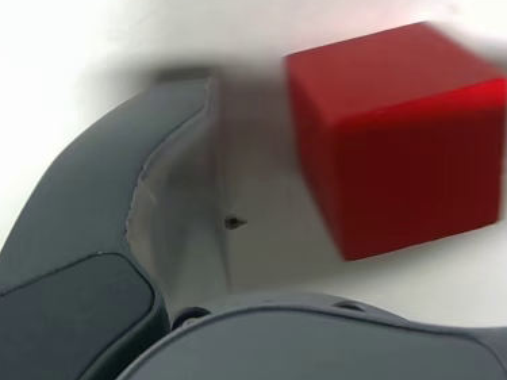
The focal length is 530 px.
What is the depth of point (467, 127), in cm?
11.4
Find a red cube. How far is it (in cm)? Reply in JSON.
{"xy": [399, 112], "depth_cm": 11.0}
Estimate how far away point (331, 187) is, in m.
0.121
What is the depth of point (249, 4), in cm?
13.6
